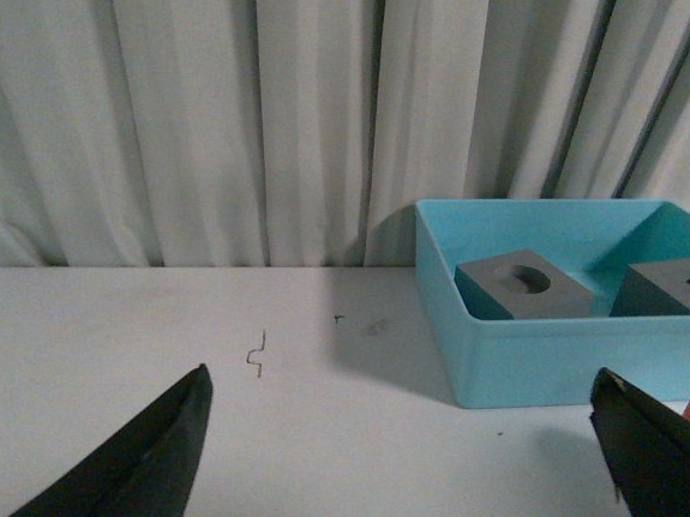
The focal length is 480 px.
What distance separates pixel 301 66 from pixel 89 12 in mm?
202

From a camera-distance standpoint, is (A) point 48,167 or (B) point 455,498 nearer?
(B) point 455,498

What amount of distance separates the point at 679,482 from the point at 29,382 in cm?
50.7

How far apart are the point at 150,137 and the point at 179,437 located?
489 millimetres

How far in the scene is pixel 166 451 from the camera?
7.9 centimetres

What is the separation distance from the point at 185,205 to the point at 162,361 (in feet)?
0.614

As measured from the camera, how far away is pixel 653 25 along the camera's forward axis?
1.548ft

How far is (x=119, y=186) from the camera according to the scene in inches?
21.66

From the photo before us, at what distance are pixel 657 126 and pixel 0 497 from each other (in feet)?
2.345

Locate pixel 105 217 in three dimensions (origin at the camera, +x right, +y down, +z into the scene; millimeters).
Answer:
(-280, -47, 559)

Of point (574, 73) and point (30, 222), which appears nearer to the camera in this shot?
point (574, 73)

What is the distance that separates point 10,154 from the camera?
1.726 ft

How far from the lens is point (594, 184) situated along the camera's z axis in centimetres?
56.6

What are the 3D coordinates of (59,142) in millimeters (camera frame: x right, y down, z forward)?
(-301, -122, 506)

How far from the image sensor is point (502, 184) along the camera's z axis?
58.2cm

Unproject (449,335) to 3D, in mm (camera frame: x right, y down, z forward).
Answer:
(94, 69, 428)

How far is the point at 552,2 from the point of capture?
47.0cm

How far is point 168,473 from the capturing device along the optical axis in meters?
0.080

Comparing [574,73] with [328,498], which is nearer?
[328,498]

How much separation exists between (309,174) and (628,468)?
0.482 metres

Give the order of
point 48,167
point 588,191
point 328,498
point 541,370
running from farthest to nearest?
point 588,191 > point 48,167 > point 541,370 > point 328,498

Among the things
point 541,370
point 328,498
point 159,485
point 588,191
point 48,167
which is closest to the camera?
point 159,485

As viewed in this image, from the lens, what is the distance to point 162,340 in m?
0.491
